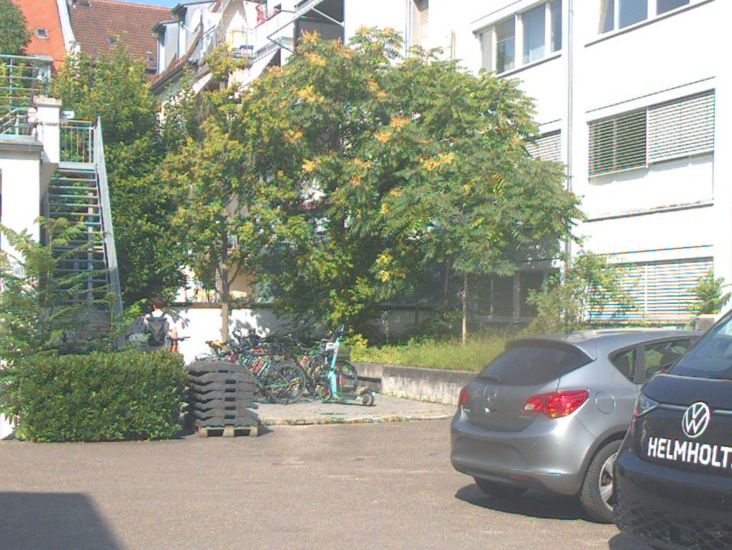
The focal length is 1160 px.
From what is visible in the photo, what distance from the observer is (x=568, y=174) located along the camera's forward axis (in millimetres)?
23888

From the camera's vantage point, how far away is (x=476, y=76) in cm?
2632

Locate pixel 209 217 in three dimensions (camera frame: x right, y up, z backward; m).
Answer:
(-3.11, 1.09, -23.11)

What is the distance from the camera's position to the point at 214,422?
15758 millimetres

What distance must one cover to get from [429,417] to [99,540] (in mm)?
10804

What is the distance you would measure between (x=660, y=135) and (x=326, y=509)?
16499mm

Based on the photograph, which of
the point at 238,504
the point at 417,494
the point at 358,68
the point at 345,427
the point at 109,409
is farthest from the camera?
the point at 358,68

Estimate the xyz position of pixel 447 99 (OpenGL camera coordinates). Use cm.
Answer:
(172, 353, -2467)

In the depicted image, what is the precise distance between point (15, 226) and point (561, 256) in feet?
36.3

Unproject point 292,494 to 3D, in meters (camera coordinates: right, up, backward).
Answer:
(-0.66, -1.88, -10.41)

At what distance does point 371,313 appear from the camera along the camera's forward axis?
87.8 feet

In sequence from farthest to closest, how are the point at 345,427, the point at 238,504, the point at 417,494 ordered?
the point at 345,427
the point at 417,494
the point at 238,504

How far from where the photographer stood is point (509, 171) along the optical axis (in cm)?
2319

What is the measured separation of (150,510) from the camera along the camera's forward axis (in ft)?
30.9

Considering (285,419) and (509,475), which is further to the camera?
(285,419)

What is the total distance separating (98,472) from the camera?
12064 mm

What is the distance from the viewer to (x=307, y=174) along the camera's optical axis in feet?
81.5

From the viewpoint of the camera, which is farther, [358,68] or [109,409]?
[358,68]

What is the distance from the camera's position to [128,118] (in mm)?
28100

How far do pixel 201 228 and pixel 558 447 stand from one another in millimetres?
15681

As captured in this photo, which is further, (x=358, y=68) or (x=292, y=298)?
(x=292, y=298)

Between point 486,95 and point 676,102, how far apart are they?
4.10m

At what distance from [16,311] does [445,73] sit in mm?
13162
